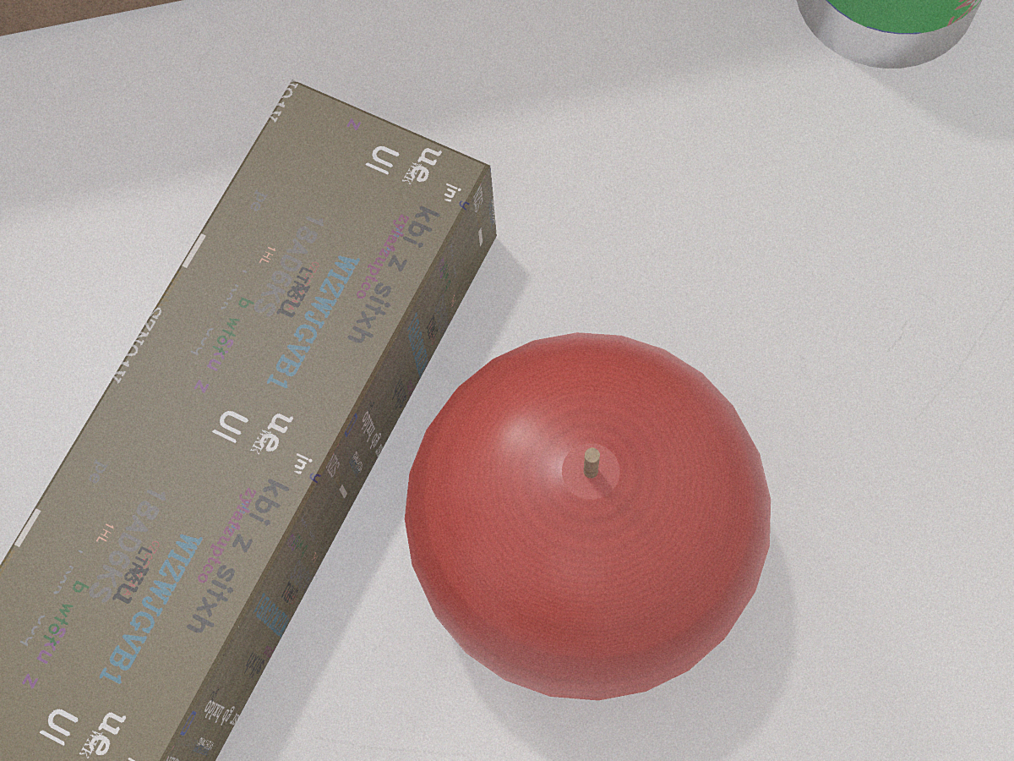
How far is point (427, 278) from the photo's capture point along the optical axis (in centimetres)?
29.5

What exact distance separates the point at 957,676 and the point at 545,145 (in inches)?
5.78

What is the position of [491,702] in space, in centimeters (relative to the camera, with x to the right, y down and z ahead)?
(-0.3, 6.5, 30.4)

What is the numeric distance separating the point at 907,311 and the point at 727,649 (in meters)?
0.085

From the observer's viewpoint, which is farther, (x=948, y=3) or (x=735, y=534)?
(x=948, y=3)

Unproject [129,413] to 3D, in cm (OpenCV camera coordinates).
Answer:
(-7.3, 0.6, 28.7)

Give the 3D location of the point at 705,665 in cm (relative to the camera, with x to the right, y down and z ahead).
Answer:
(4.1, 5.8, 30.5)

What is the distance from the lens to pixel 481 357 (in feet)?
1.074

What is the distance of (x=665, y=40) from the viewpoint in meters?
0.351

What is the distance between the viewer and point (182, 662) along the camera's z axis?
0.272m

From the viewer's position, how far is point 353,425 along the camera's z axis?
0.950 ft

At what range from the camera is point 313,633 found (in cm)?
30.9

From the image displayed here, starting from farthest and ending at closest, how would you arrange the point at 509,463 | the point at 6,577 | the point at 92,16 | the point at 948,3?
the point at 92,16, the point at 948,3, the point at 6,577, the point at 509,463

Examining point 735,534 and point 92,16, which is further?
point 92,16

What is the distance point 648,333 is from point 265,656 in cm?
10.7

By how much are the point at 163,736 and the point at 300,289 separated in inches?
3.48

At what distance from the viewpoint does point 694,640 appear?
10.31 inches

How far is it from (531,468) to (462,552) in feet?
0.063

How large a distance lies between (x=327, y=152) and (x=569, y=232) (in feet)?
0.202

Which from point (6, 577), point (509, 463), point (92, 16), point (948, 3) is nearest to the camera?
point (509, 463)

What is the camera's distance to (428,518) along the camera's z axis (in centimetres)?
26.6

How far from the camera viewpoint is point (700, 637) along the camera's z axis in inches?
10.34
